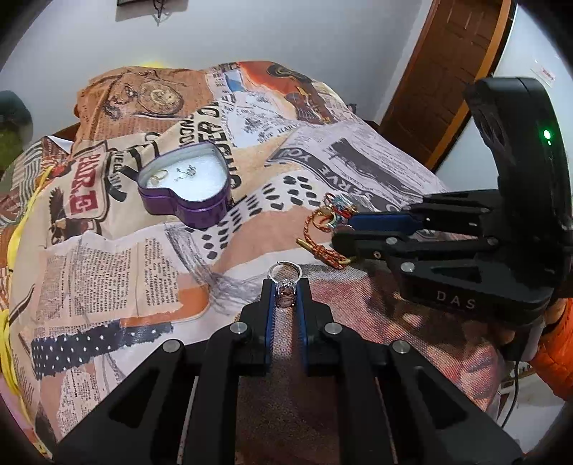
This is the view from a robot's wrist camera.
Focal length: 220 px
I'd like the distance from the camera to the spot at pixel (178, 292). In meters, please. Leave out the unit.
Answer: 0.15
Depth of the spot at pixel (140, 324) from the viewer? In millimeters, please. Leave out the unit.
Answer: 120
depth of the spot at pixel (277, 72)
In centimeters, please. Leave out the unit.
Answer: 58
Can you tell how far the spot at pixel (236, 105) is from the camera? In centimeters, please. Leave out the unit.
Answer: 37
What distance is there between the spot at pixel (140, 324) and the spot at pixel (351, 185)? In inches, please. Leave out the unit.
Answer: 9
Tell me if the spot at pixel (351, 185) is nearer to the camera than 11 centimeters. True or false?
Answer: False
